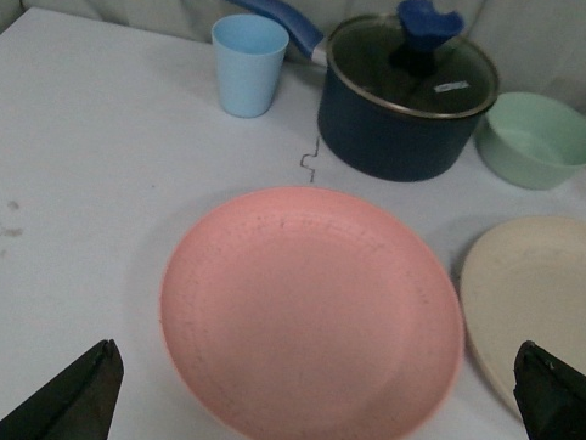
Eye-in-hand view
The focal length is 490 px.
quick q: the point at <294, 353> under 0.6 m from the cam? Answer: yes
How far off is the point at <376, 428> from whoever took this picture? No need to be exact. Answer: The depth is 0.32 m.
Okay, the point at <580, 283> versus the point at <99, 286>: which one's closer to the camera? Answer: It's the point at <99, 286>.
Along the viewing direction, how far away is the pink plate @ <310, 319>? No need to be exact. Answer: 0.38 m or so.
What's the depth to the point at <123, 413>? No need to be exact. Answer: I'd estimate 0.31 m.
